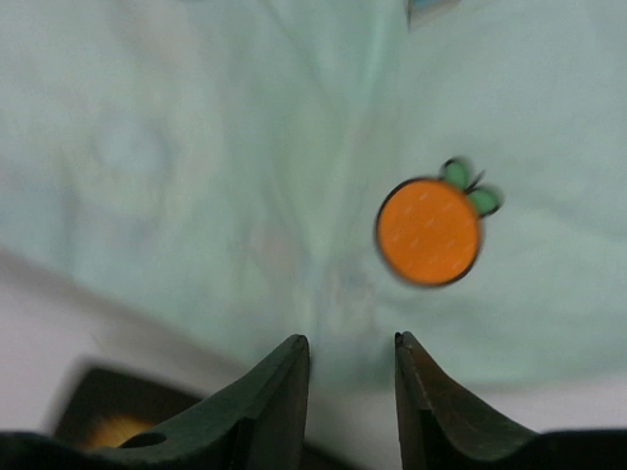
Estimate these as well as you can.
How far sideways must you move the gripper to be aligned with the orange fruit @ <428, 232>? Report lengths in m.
0.031m to the right

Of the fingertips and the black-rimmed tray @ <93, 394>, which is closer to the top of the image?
the fingertips

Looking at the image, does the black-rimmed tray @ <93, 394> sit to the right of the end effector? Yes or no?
no

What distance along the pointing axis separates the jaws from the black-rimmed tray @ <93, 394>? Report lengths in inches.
~0.7in

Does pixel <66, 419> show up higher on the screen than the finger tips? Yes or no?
no

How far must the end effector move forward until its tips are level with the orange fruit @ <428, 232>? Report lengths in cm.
~7.3cm

